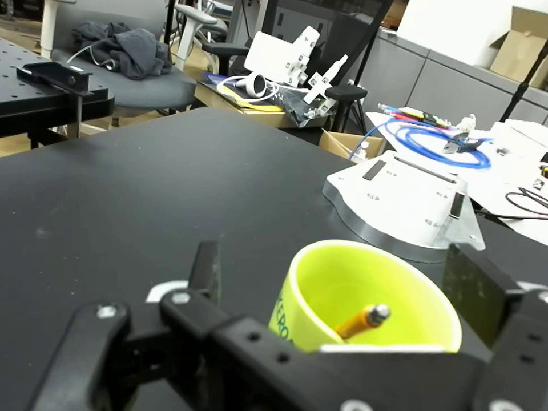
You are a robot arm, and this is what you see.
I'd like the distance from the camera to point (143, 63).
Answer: That's 158.4 cm.
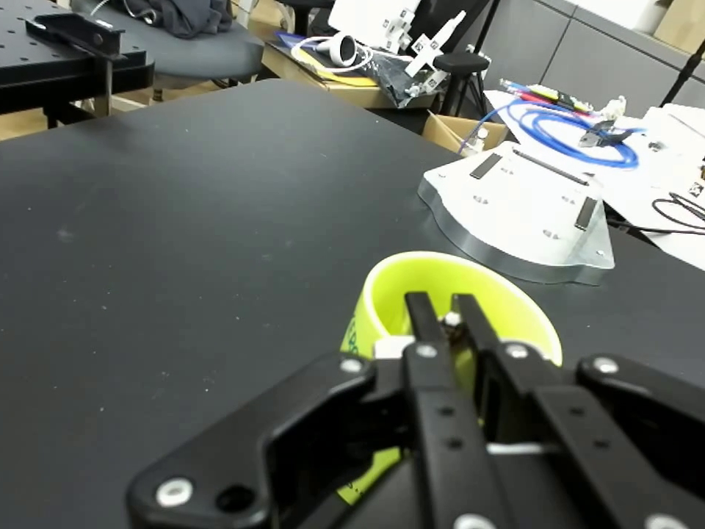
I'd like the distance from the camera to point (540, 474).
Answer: That's 9.0 cm.
